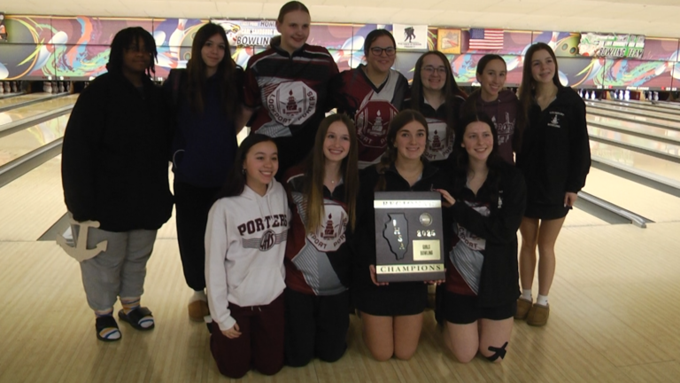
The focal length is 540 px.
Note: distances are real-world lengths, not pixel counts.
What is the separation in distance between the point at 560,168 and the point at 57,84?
9.92 m

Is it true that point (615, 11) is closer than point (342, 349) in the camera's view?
No

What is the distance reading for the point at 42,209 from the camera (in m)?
3.38

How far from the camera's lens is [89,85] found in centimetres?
176

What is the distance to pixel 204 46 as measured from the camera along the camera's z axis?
181 centimetres

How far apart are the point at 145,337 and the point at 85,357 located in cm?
21

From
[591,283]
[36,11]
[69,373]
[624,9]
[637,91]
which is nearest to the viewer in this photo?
[69,373]

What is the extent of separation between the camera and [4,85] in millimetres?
9109

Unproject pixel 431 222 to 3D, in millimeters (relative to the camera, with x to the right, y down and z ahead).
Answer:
(290, 97, 1702)

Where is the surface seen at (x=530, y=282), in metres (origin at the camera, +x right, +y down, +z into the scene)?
(0.76, 0.36, 2.14)

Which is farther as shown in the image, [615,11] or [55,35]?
[55,35]

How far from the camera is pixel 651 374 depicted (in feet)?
5.60

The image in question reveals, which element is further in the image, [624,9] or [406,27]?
[406,27]

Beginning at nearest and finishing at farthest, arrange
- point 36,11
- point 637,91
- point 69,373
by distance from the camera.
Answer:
point 69,373
point 36,11
point 637,91

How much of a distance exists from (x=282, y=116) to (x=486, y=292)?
93 cm

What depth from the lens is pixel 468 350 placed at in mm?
1776

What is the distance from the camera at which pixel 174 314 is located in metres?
2.11

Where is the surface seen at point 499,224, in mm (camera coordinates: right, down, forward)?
(518, 108, 1746)

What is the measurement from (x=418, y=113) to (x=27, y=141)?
186 inches

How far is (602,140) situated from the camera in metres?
6.41

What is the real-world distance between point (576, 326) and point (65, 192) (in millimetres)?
1897

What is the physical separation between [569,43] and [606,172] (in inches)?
237

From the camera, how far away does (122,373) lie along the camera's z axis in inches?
65.9
